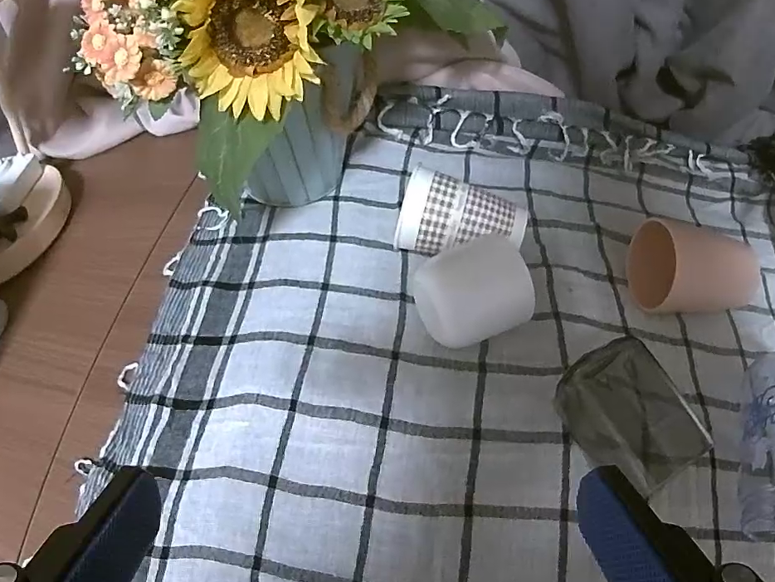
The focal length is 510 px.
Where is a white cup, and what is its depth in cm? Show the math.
Pixel: (473, 291)
Endpoints: (454, 247), (492, 335)
Span in pixels = √((492 - 454)² + (335 - 247)²) = 96 px
True span ≈ 6.4 cm
Distance from the camera = focal length × true span / span in pixels = 510 × 6.4 / 96 = 34.0 cm
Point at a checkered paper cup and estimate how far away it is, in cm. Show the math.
Pixel: (445, 212)
Endpoints: (401, 205), (521, 239)
Span in pixels = √((521 - 401)² + (239 - 205)²) = 125 px
True span ≈ 9.3 cm
Distance from the camera = focal length × true span / span in pixels = 510 × 9.3 / 125 = 37.9 cm
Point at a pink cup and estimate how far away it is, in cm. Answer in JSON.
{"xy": [680, 266], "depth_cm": 32.3}
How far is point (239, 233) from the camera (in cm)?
43.8
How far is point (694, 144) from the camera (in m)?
0.46
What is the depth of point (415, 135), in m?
0.52
